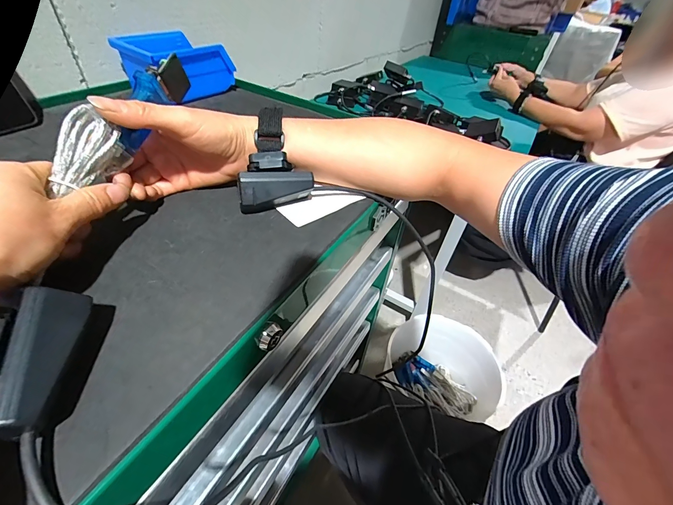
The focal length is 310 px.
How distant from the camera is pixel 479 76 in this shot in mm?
1272

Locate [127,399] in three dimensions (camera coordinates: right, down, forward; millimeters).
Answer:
(-112, 79, 169)

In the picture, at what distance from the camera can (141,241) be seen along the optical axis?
0.861 feet

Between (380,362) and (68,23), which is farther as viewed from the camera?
(380,362)

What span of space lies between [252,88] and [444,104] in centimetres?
71.4

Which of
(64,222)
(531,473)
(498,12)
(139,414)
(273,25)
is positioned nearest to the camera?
(139,414)

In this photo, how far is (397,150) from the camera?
31.3 centimetres

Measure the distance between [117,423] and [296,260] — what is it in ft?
0.487

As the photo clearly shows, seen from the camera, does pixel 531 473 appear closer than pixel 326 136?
Yes

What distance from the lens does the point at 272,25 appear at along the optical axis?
2.537 feet

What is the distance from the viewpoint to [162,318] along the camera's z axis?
0.209 metres

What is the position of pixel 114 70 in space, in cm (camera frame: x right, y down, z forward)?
(-35.2, -28.7, 49.8)

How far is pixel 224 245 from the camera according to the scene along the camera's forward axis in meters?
0.266

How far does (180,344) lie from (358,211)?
0.195 m

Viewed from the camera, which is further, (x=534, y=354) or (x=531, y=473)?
(x=534, y=354)

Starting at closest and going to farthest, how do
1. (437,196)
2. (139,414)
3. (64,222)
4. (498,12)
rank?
1. (139,414)
2. (64,222)
3. (437,196)
4. (498,12)

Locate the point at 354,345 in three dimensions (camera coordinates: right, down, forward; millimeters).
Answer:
(35, 184, 627)

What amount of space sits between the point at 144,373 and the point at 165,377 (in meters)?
0.013

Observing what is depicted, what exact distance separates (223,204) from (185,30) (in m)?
0.470

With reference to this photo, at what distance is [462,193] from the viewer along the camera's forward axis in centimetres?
31.3

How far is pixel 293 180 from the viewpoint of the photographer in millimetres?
294

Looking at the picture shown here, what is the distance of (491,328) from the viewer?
131.5cm

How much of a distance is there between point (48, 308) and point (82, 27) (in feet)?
1.618
